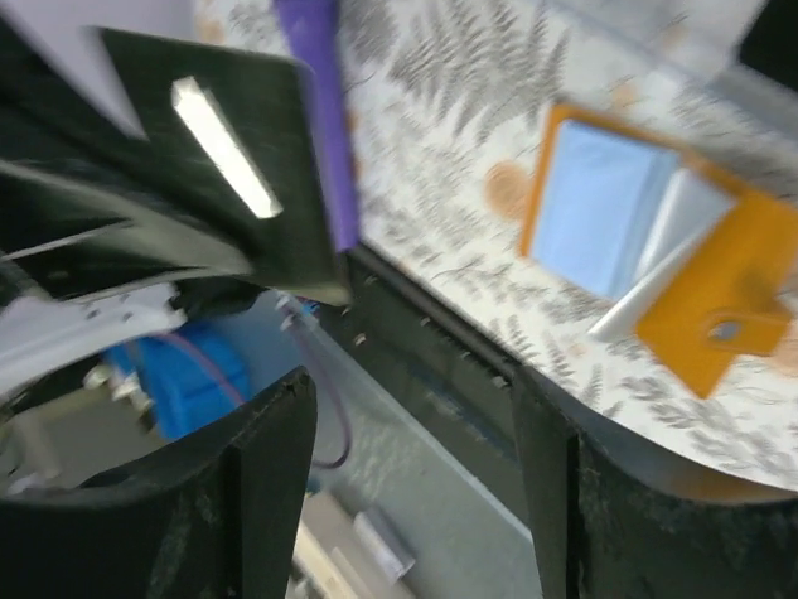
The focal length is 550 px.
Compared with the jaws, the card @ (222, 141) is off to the left.
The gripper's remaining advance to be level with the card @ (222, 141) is 41 mm.
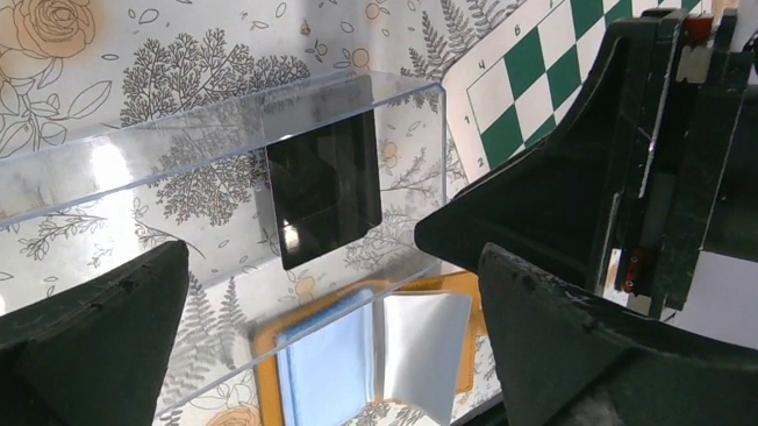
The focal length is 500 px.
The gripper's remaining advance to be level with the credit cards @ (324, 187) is 80 mm.
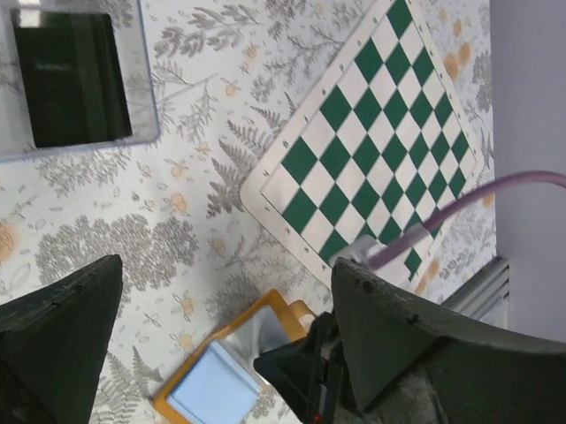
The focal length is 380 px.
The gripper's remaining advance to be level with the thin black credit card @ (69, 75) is 152 mm.
